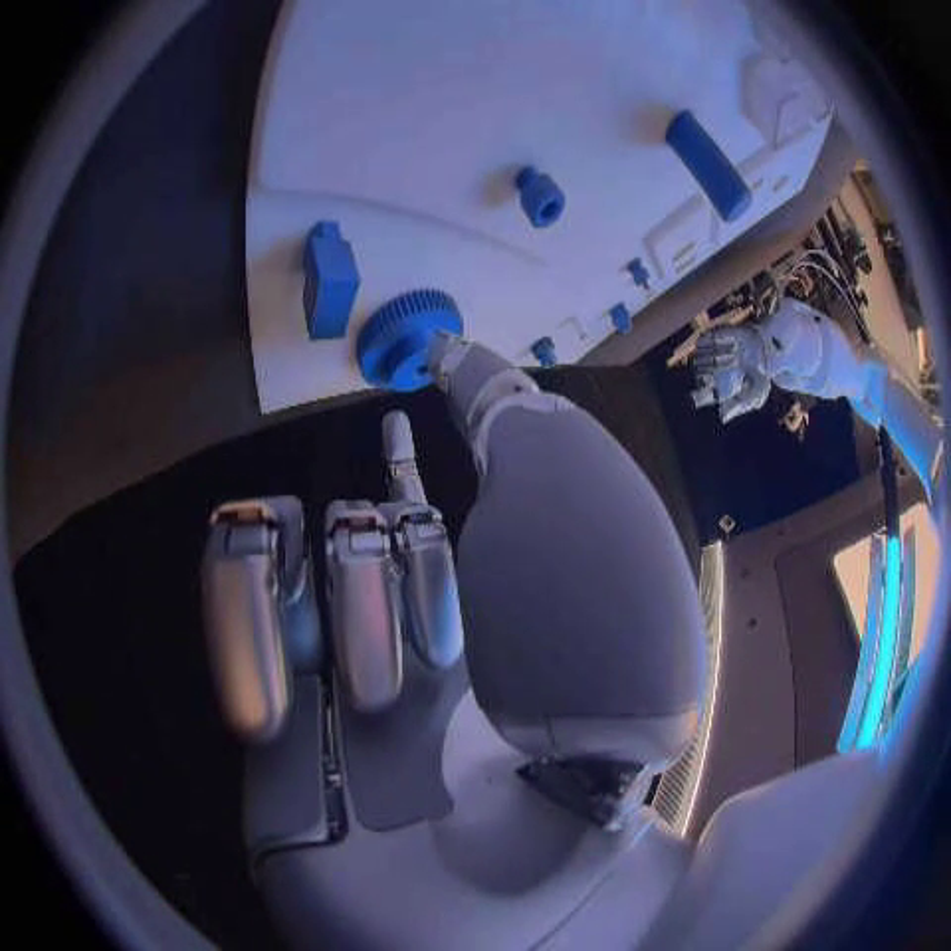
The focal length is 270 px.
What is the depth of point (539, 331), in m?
0.221
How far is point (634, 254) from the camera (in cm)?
15.6
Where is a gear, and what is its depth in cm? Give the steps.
Pixel: (411, 337)
Edge pixels: (375, 385), (439, 289)
Span in pixels = √((439 − 375)² + (385 − 289)²) = 115 px
Physical span ≈ 5.3 cm
Distance = focal length × physical span / span in pixels = 270 × 5.3 / 115 = 12.4 cm
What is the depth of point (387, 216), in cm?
7.0
